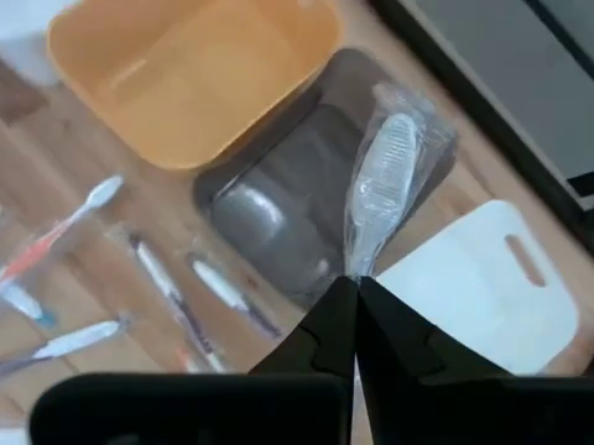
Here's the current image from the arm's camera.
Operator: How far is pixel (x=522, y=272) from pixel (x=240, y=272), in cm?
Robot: I'd say 30.3 cm.
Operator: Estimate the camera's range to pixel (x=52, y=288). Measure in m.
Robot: I'd say 0.330 m.
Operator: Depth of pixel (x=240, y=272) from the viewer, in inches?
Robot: Estimated at 14.3 in.
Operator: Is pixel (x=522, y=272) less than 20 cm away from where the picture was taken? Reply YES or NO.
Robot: NO.
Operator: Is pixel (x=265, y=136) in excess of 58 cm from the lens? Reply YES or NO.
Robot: NO.
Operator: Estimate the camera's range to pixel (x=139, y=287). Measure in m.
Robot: Looks like 0.344 m.
